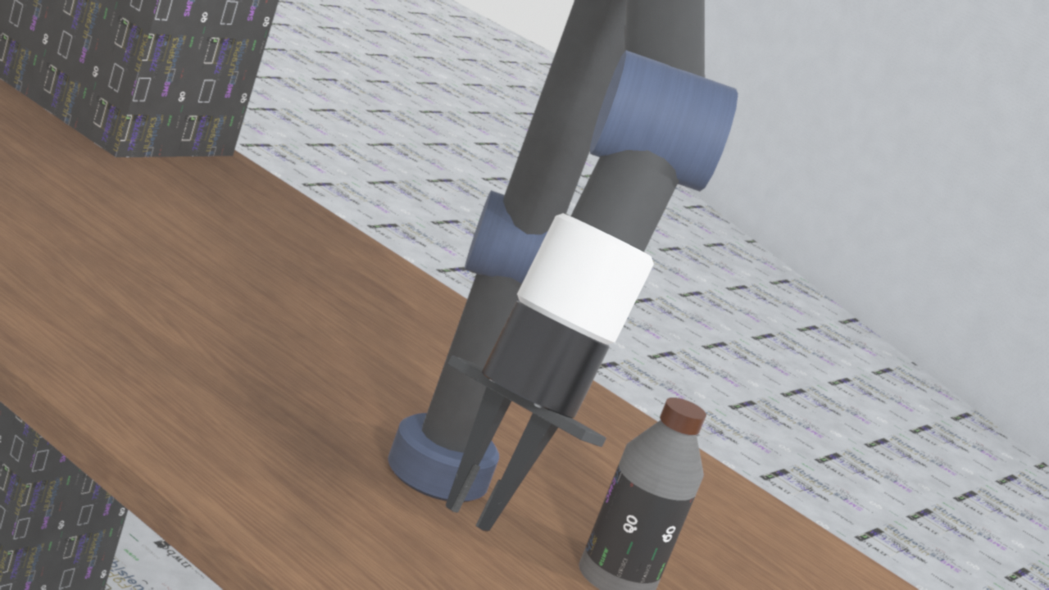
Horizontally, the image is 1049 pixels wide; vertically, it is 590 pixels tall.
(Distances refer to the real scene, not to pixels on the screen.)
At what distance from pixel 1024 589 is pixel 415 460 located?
2.508 metres

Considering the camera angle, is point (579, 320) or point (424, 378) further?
point (424, 378)

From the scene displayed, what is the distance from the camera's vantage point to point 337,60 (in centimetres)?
550.9

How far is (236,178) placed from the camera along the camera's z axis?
178.7cm

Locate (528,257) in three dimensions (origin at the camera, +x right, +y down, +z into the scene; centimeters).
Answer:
(0.3, -2.6, 122.9)

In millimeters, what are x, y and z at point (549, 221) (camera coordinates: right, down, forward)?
(17, -51, 1228)

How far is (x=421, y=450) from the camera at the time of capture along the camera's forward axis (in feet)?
4.192

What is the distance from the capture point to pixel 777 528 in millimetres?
1442

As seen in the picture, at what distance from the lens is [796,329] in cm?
455.5

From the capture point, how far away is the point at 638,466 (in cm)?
121.6

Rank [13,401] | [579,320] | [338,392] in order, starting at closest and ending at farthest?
1. [579,320]
2. [13,401]
3. [338,392]

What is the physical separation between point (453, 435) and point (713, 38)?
4329 millimetres

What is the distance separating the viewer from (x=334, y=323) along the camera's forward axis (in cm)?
152.6

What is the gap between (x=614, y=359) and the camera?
12.834 ft

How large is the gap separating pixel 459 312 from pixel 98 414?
484mm

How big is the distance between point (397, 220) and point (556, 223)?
334.7 cm

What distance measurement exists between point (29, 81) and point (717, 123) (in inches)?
41.45

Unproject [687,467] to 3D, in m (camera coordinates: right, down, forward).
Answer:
(0.113, 0.119, 1.217)

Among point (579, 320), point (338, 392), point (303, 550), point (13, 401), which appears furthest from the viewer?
point (338, 392)

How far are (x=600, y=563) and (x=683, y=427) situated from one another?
0.384 ft

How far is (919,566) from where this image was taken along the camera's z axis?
3.430 meters

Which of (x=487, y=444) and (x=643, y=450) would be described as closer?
(x=487, y=444)

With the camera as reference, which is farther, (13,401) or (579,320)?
(13,401)
